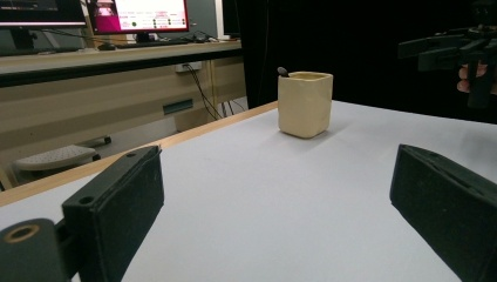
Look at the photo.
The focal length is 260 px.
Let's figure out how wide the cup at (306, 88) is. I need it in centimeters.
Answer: 9.7 cm.
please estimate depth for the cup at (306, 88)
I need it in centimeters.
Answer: 43.1 cm.
